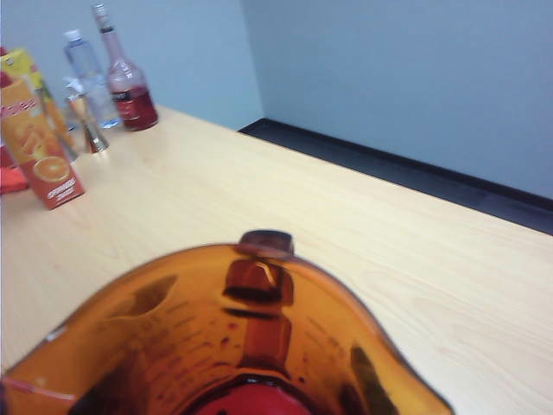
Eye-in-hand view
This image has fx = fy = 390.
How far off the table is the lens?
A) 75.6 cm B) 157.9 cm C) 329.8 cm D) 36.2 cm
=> D) 36.2 cm
